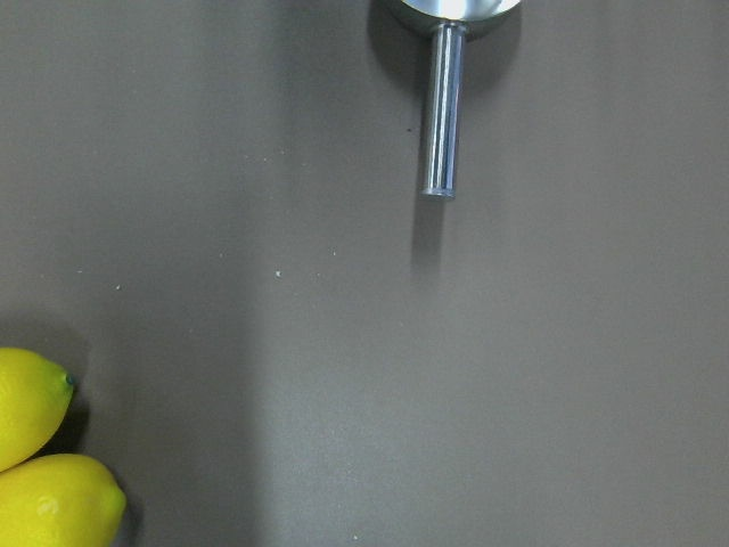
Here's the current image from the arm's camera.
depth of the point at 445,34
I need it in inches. 11.3 in
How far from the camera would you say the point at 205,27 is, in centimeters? 32.0 cm
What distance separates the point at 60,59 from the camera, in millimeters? 317 mm
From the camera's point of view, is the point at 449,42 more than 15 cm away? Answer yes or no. Yes
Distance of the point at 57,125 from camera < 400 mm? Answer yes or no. Yes
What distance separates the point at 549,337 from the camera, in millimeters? 339 mm
